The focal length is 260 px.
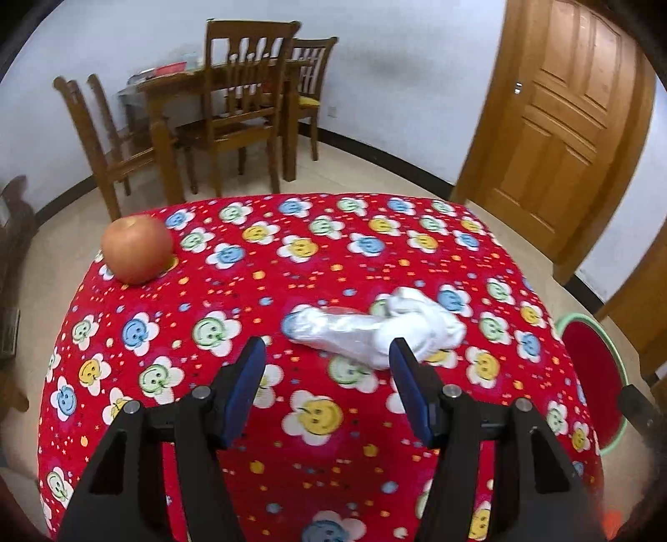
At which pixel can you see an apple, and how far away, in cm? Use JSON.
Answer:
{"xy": [138, 248], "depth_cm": 18.1}

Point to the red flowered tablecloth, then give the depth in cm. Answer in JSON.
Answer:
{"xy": [250, 292], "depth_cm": 21.2}

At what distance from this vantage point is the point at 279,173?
57.68 inches

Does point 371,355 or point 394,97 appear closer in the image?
point 371,355

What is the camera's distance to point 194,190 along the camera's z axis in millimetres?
1286

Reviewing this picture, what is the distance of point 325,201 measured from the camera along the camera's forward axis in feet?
1.039

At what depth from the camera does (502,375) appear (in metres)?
0.174

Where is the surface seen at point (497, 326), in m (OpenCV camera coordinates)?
(0.163, 0.049, 0.209)

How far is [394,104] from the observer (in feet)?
4.541

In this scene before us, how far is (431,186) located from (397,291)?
1.609 meters

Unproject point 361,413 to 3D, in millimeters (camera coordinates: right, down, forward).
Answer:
(21, 91, 153)

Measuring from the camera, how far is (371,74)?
134.1 centimetres

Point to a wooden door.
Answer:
(563, 125)

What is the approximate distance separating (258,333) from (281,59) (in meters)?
1.131

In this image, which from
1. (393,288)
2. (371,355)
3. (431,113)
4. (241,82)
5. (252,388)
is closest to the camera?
(252,388)

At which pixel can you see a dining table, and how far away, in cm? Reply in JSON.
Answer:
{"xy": [182, 83], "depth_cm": 62.3}

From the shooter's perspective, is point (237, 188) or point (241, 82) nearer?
point (241, 82)

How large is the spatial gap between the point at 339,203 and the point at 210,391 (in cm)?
28.1

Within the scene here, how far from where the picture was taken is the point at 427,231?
302 millimetres

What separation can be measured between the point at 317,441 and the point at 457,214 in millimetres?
348

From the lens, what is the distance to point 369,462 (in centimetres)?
12.9

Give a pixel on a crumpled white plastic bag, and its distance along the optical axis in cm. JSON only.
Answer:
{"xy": [375, 329], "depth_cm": 15.5}
